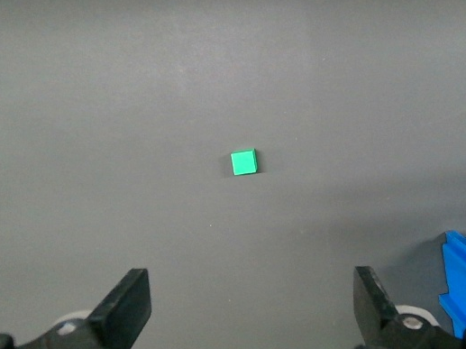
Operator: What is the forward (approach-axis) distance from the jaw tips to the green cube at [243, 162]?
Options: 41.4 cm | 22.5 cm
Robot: 41.4 cm
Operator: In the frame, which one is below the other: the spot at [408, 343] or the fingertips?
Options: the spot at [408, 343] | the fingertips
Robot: the spot at [408, 343]
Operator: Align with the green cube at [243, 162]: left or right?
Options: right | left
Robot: left
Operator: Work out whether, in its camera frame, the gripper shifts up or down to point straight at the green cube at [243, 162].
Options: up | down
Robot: up
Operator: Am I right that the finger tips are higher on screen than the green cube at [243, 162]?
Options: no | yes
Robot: no
